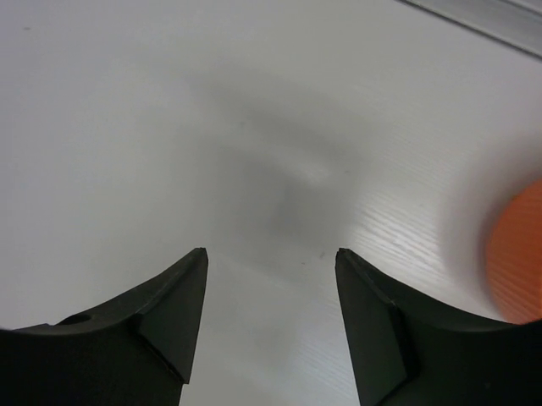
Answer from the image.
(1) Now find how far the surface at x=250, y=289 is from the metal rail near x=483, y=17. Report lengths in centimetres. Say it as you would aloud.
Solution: thirty centimetres
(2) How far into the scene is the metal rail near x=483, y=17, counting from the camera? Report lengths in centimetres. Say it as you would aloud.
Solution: twenty-six centimetres
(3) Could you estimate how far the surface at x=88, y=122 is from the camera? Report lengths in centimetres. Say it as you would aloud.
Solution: thirty-two centimetres
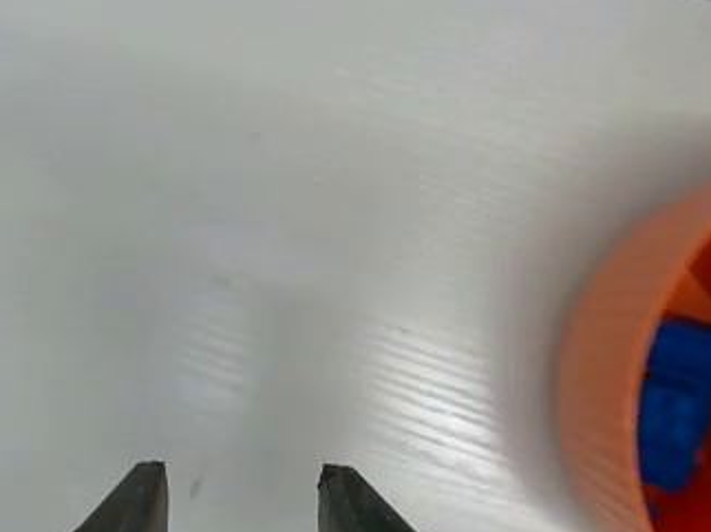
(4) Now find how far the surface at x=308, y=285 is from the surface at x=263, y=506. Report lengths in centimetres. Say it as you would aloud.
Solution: eight centimetres
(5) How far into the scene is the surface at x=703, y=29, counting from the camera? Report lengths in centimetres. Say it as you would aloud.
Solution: thirty-two centimetres
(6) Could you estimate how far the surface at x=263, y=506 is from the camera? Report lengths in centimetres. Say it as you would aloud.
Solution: thirty centimetres
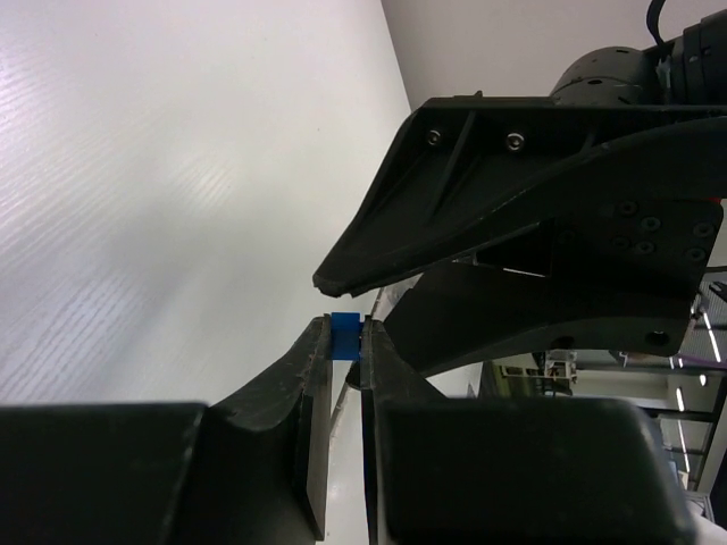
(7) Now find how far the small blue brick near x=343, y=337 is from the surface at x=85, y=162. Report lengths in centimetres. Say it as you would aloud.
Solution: twenty-one centimetres
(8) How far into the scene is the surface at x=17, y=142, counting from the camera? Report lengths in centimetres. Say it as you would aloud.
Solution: twenty-two centimetres
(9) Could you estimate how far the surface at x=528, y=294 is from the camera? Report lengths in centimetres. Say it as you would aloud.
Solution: eighteen centimetres
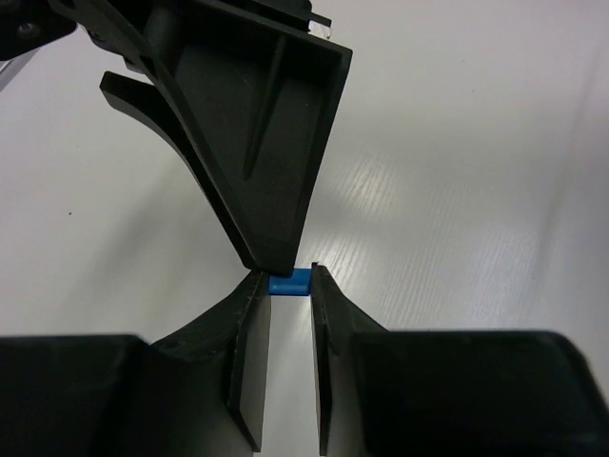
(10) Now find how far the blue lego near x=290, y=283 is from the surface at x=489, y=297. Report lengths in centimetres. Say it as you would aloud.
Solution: twenty-six centimetres
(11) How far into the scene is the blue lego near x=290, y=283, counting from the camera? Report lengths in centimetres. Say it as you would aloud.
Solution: fourteen centimetres
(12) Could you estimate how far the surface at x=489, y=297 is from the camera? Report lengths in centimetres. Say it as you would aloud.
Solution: thirty-three centimetres
